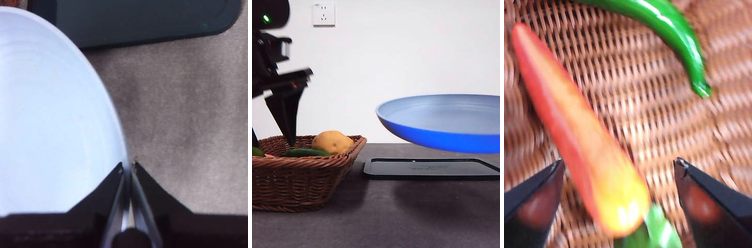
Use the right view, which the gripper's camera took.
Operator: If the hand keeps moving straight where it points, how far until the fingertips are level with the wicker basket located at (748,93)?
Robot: around 6.4 cm
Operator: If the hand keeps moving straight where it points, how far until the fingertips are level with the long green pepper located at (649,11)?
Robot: around 8.7 cm
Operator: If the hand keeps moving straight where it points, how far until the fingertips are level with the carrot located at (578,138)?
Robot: around 3.3 cm
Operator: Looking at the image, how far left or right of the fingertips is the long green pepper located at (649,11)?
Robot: right 2.0 cm
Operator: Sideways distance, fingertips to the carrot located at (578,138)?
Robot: left 2.7 cm
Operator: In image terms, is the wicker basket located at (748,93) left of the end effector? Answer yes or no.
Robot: no
